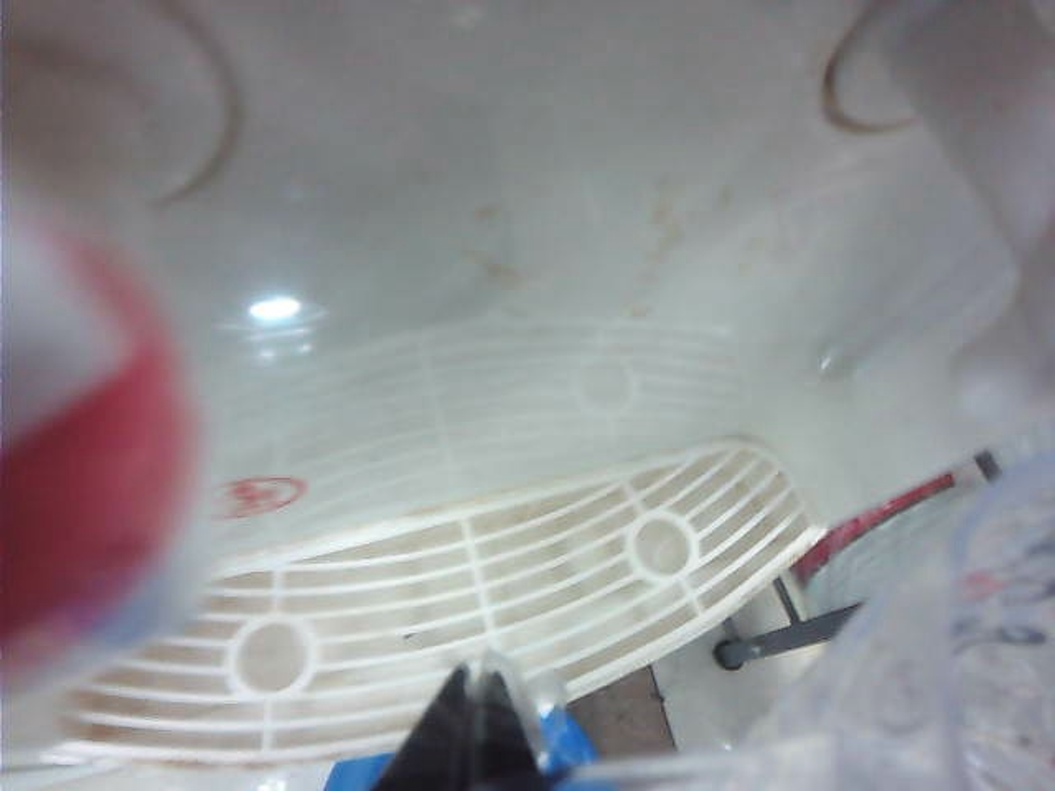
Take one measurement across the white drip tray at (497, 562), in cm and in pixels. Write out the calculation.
Physical size ≈ 23.0 cm
Opposite edges: (64, 724), (806, 519)
Apparent size = √((806 - 64)² + (724 - 519)²) = 770 px
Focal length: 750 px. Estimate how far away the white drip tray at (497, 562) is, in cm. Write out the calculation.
Depth = focal length × physical size / apparent size = 750 × 23.0 / 770 = 22.4 cm
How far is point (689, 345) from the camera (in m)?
0.170
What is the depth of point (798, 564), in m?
0.693
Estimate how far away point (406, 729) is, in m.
0.213
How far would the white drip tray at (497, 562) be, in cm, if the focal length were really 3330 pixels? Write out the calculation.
Depth = focal length × physical size / apparent size = 3330 × 23.0 / 770 = 99.5 cm
